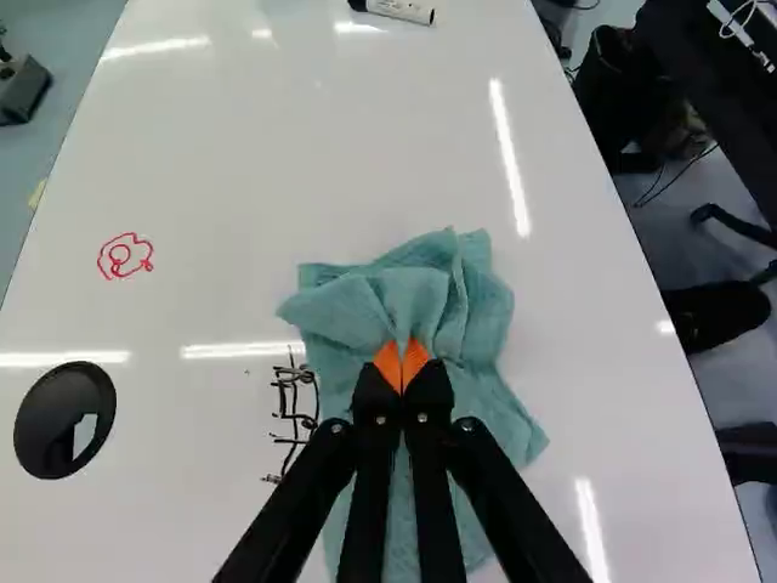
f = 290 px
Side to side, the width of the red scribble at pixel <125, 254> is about 5.4 cm.
